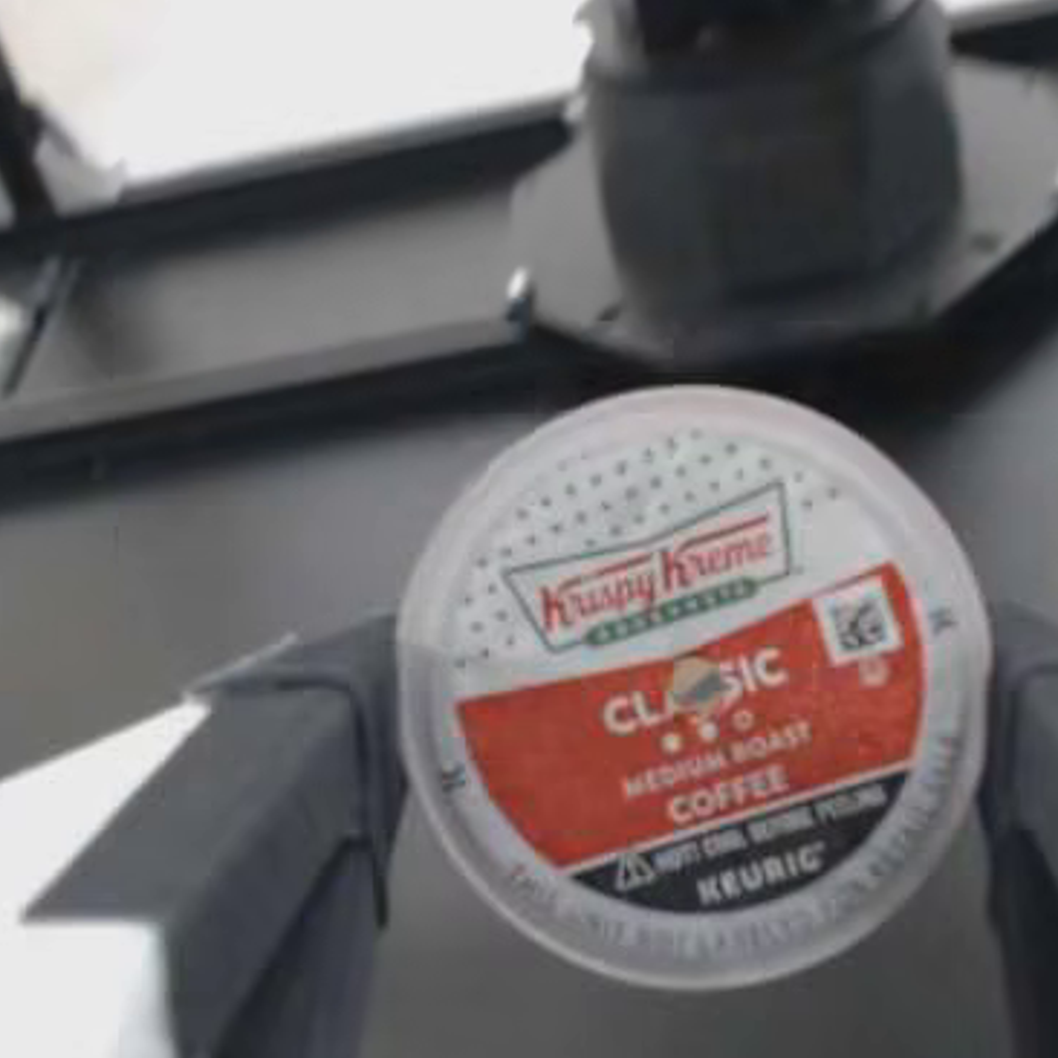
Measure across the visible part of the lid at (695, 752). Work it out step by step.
True span ≈ 3.8 cm
Opposite edges: (695, 388), (695, 987)
Span in the image = 987 - 388 = 599 px
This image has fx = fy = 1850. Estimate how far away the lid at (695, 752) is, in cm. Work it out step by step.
Depth = focal length · true span / span in the image = 1850 · 3.8 / 599 = 11.7 cm
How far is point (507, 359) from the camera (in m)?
0.65
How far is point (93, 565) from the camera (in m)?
0.62
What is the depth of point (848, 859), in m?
0.12
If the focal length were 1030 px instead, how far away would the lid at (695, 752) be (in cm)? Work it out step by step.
Depth = focal length · true span / span in the image = 1030 · 3.8 / 599 = 6.5 cm
